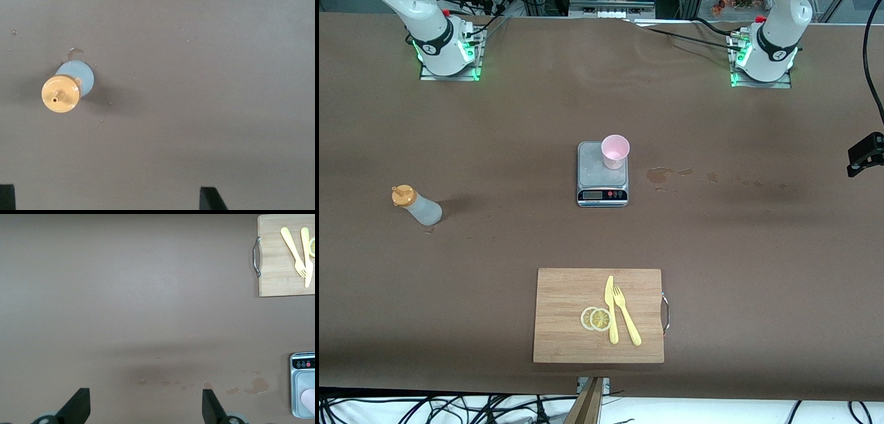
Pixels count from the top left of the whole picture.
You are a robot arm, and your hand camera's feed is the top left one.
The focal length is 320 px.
(1) Give the along-axis distance from the fingertip plane to the sauce bottle near (66, 89). Roughly is fine. Say it as you would aloud.
Solution: twenty-eight centimetres
(2) The sauce bottle near (66, 89) sits on which side of the fingers, left or right?
Solution: left
